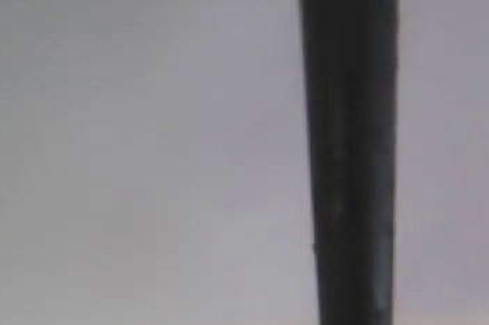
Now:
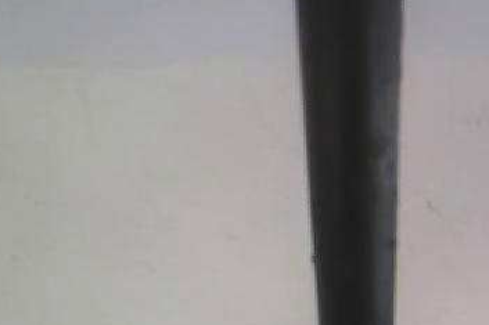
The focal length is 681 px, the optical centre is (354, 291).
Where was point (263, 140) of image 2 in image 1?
out of view
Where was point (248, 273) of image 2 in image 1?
out of view
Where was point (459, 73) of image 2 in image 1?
[457, 324]
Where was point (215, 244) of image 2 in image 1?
out of view
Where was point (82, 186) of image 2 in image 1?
out of view
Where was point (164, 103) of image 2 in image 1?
out of view
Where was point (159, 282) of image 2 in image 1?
out of view
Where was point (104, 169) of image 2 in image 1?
out of view
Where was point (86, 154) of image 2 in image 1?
out of view
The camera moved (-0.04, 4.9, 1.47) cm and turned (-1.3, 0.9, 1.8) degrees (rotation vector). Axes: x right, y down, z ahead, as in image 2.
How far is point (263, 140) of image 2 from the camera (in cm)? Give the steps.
Match in image 1: out of view, so can't triangulate
Depth by eye ≈ 14.7 cm
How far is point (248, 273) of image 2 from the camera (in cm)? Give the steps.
Match in image 1: out of view, so can't triangulate
Depth by eye ≈ 16.7 cm
